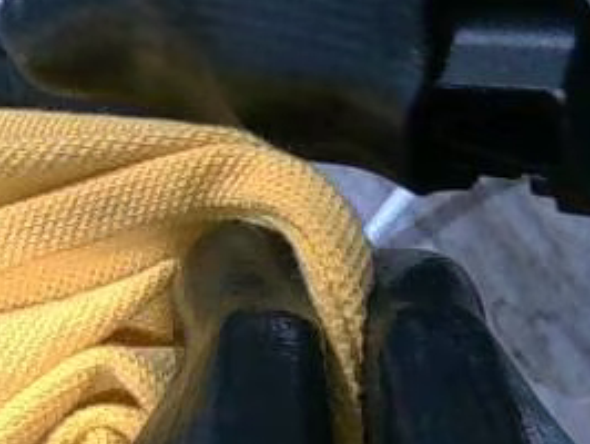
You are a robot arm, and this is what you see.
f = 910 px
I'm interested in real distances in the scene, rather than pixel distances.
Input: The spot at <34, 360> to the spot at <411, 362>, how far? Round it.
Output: 4 centimetres
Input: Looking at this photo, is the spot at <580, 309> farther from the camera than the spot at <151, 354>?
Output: Yes
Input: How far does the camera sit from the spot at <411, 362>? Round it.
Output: 7 centimetres
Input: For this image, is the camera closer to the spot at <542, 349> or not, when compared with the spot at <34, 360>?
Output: No
